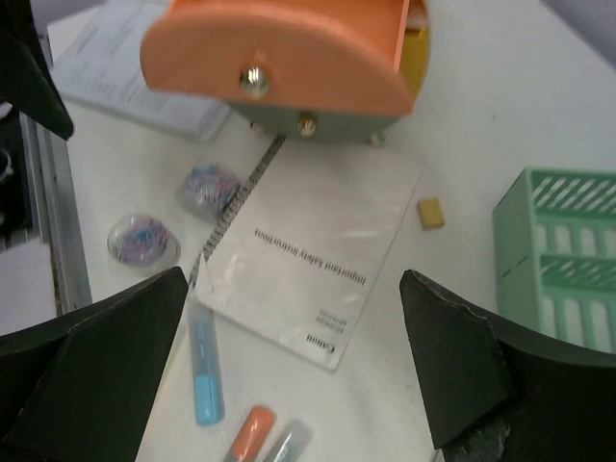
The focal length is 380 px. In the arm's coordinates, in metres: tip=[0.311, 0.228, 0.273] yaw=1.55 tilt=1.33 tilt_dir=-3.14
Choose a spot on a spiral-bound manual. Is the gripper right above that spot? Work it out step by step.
Spiral-bound manual: pixel (290, 264)
Where the gripper would land: (323, 361)
Gap right in the picture ≈ -0.035 m
Gap up in the picture ≈ 0.100 m
Picture right, in the arm's axes = (cos(yaw), sin(yaw)) = (cos(1.55), sin(1.55)) = (0.021, 1.000)
Picture up, in the arm's axes = (-sin(yaw), cos(yaw)) = (-1.000, 0.021)
Move = gap right · picture right + gap up · picture up = -0.035 · (0.021, 1.000) + 0.100 · (-1.000, 0.021) = (-0.101, -0.033) m
Target = tip + move = (0.311, 0.228) + (-0.101, -0.033) = (0.210, 0.195) m
Length of the move = √((-0.101)² + (-0.033)²) = 0.106 m
Lined up (within 0.02 m)? 0.106 ≥ 0.02, so no
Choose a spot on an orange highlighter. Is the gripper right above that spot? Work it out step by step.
Orange highlighter: pixel (246, 445)
Where the gripper would land: (323, 361)
Gap right in the picture ≈ -0.070 m
Gap up in the picture ≈ -0.074 m
Picture right, in the arm's axes = (cos(yaw), sin(yaw)) = (cos(1.55), sin(1.55)) = (0.021, 1.000)
Picture up, in the arm's axes = (-sin(yaw), cos(yaw)) = (-1.000, 0.021)
Move = gap right · picture right + gap up · picture up = -0.070 · (0.021, 1.000) + (-0.074) · (-1.000, 0.021) = (0.073, -0.072) m
Target = tip + move = (0.311, 0.228) + (0.073, -0.072) = (0.384, 0.156) m
Length of the move = √(0.073² + (-0.072)²) = 0.103 m
Lined up (within 0.02 m)? 0.103 ≥ 0.02, so no
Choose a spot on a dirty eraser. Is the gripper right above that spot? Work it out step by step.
Dirty eraser: pixel (430, 212)
Where the gripper would land: (323, 361)
Gap right in the picture ≈ 0.119 m
Gap up in the picture ≈ 0.154 m
Picture right, in the arm's axes = (cos(yaw), sin(yaw)) = (cos(1.55), sin(1.55)) = (0.021, 1.000)
Picture up, in the arm's axes = (-sin(yaw), cos(yaw)) = (-1.000, 0.021)
Move = gap right · picture right + gap up · picture up = 0.119 · (0.021, 1.000) + 0.154 · (-1.000, 0.021) = (-0.152, 0.122) m
Target = tip + move = (0.311, 0.228) + (-0.152, 0.122) = (0.159, 0.350) m
Length of the move = √((-0.152)² + 0.122²) = 0.195 m
Lined up (within 0.02 m)? 0.195 ≥ 0.02, so no
